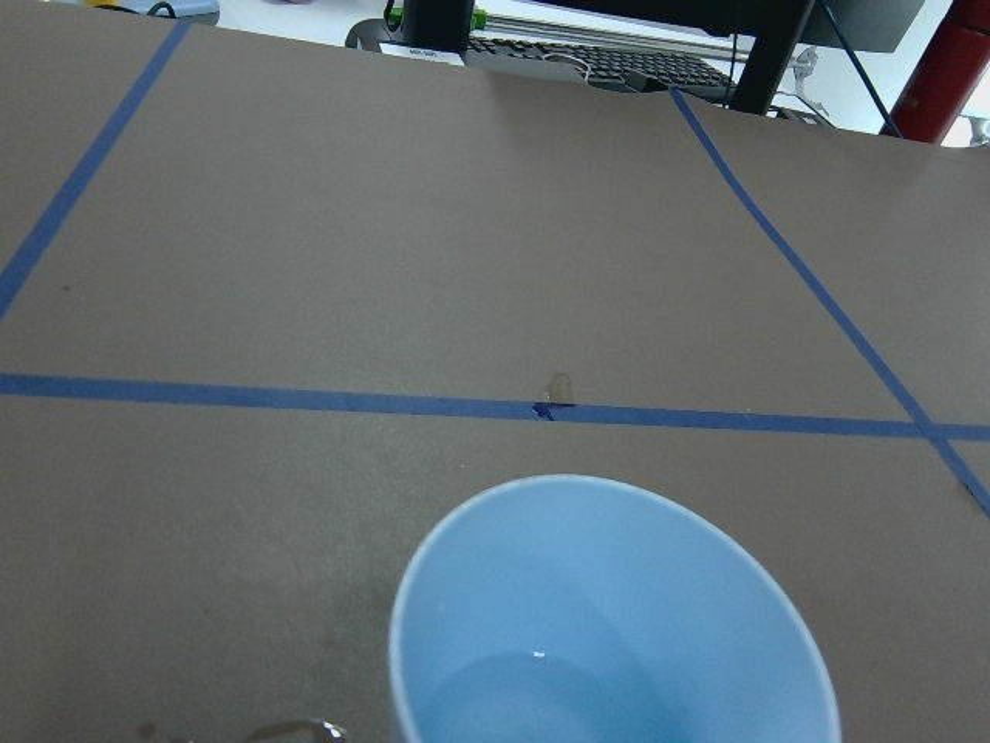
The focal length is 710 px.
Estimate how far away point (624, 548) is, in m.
0.154
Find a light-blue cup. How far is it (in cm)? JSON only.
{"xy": [573, 610], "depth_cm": 16.9}
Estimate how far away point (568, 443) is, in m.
0.277
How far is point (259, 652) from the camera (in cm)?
19.3
